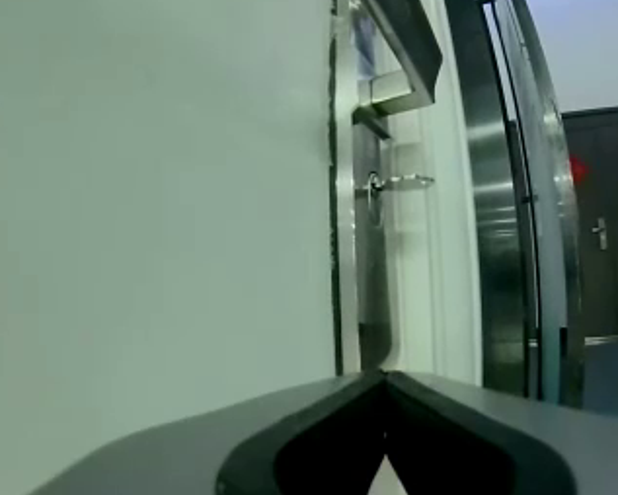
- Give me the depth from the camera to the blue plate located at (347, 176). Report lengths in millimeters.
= Not in this picture
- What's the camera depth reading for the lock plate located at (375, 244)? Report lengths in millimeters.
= 188
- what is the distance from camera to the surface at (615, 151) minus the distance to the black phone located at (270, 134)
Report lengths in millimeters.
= Not visible
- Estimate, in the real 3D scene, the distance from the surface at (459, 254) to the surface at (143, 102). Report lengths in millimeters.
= 264
